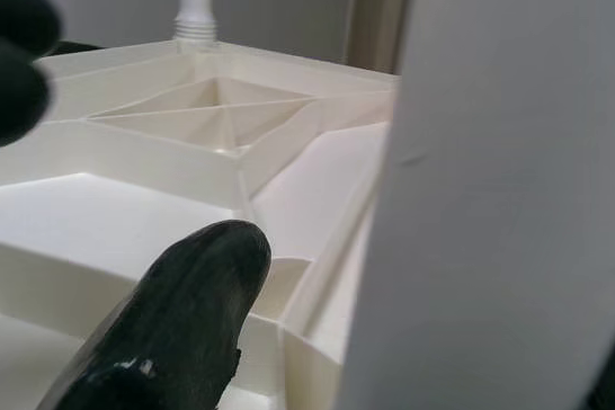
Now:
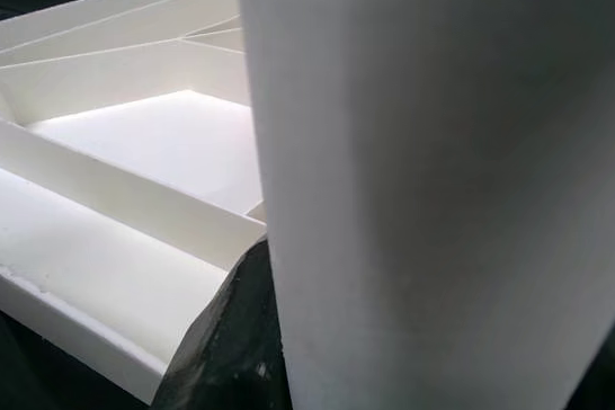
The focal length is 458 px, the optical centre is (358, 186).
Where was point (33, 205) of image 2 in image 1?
out of view
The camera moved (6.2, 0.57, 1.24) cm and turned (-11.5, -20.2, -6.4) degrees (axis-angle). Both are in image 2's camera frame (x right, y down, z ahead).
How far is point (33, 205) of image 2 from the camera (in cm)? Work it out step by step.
In image 1: out of view, so can't triangulate
Depth by eye ≈ 19.4 cm
